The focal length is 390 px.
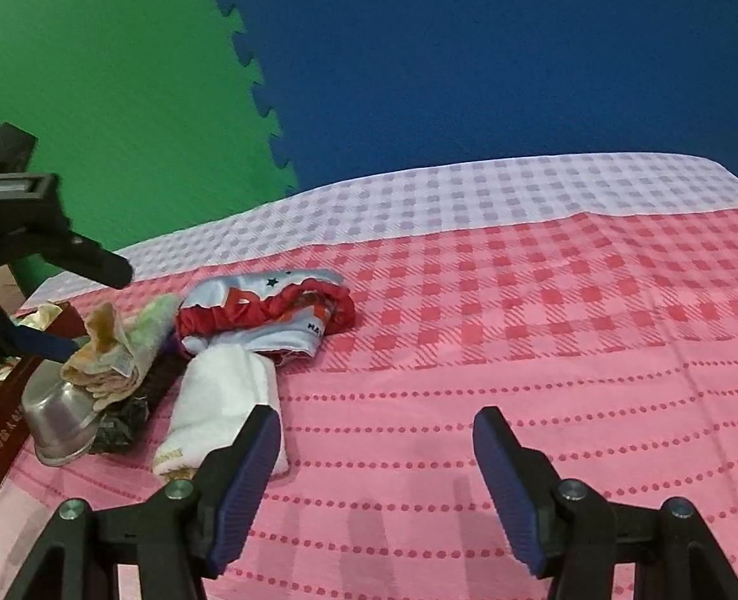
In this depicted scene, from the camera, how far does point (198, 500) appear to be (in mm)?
70

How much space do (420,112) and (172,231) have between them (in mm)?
410

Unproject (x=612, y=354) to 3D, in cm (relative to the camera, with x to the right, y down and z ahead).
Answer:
(12.6, 2.8, 17.3)

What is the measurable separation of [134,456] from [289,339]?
127 mm

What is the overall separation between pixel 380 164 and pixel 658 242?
1.068 ft

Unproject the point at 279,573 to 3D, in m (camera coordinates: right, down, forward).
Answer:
(-0.037, 0.112, 0.130)

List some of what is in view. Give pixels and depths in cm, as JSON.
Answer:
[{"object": "scrunchie", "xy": [268, 313], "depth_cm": 24.7}, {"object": "sock", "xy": [220, 408], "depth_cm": 17.8}, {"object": "bowl", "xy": [60, 418], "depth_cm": 20.6}, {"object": "towel", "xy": [111, 357], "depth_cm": 20.3}]

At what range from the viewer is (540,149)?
0.406 meters

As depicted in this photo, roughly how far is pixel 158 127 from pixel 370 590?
583 millimetres

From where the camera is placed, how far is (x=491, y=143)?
416 millimetres

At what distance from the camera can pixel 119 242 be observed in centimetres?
58.9

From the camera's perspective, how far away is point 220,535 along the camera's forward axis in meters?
0.063

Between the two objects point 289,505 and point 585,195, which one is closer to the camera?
point 289,505

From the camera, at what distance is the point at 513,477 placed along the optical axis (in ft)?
0.257

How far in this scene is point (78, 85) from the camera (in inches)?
16.77

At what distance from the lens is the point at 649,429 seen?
0.134 m

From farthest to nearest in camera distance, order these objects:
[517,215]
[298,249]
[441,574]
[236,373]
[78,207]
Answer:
[78,207]
[298,249]
[517,215]
[236,373]
[441,574]

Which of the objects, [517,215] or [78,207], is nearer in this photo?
[517,215]
